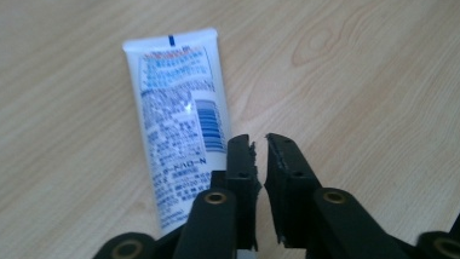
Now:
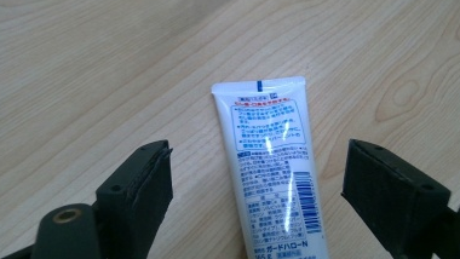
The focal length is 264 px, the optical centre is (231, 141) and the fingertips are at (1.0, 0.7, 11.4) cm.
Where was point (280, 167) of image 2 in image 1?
[182, 97]
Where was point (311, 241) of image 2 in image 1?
[210, 158]
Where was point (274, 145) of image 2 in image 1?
[178, 82]
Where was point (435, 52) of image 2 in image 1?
[345, 4]
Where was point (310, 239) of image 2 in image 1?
[209, 156]
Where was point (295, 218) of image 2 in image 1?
[194, 139]
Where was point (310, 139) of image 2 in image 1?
[220, 78]
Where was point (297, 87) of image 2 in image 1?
[209, 39]
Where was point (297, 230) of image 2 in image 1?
[194, 149]
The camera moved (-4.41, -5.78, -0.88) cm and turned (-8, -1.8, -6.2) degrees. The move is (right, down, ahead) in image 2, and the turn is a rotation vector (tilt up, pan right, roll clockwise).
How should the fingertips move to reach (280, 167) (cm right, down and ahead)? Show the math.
In image 1: (182, 97)
Lens distortion: small
Corrected for the turn = (182, 97) rotated by (8, 1.8, 6.2) degrees = (196, 54)
Shift in y = 54 - 167 = -113 px
Pixels from centre = 54 - 141 = -87 px
Depth = (focal length · move down - pixels from centre · move ahead) / shift = (264 · (-5.78) - (-87) · (-0.88)) / (-113) = (-1525.92 - 76.56) / (-113) = -1602.48 / (-113) = 14.2 cm
Right of the camera = (x - centre x) · depth / focal length = (280 - 231) · 14.2 / 264 = 2.6 cm
Down from the camera = (y - centre y) · depth / focal length = (167 - 141) · 14.2 / 264 = 1.4 cm
From the fingertips = (right, down, depth) - fingertips = (2.6, 1.4, 14.2) - (1.0, 0.7, 11.4) = (1.6, 0.7, 2.8) cm
Would closing now pinch that exact spot? no
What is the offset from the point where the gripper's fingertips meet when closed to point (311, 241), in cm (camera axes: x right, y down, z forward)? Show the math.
In image 1: (210, 158)
Lens distortion: small
Corrected for the turn = (210, 158) rotated by (8, 1.8, 6.2) degrees = (219, 119)
Shift in y = 119 - 241 = -122 px
Pixels from centre = 119 - 141 = -22 px
Depth = (focal length · move down - pixels from centre · move ahead) / shift = (264 · (-5.78) - (-22) · (-0.88)) / (-122) = (-1525.92 - 19.36) / (-122) = -1545.28 / (-122) = 12.7 cm
Right of the camera = (x - centre x) · depth / focal length = (311 - 231) · 12.7 / 264 = 3.8 cm
Down from the camera = (y - centre y) · depth / focal length = (241 - 141) · 12.7 / 264 = 4.8 cm
From the fingertips = (right, down, depth) - fingertips = (3.8, 4.8, 12.7) - (1.0, 0.7, 11.4) = (2.8, 4.1, 1.3) cm
Would closing now pinch that exact spot? no
